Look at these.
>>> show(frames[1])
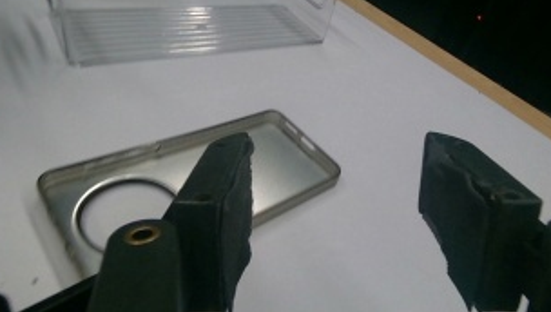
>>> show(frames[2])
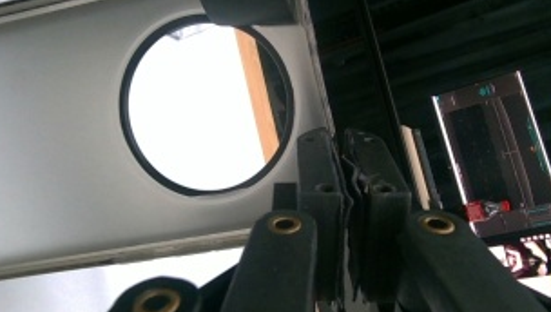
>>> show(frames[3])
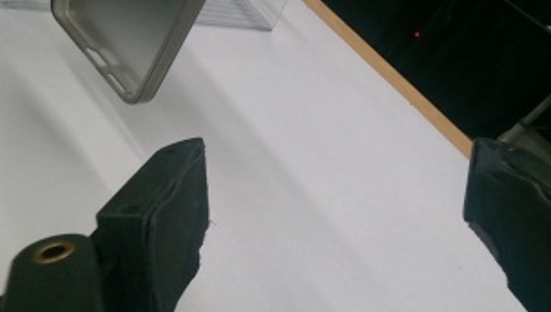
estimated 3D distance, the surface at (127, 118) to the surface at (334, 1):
1500 mm
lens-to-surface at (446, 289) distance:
268 mm
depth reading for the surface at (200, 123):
280 mm
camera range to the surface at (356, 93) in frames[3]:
411 mm
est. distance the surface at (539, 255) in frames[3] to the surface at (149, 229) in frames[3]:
71 mm
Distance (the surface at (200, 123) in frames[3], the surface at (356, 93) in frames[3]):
196 mm
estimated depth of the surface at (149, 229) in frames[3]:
67 mm
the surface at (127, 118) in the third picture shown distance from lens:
256 mm
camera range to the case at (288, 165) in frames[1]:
274 mm
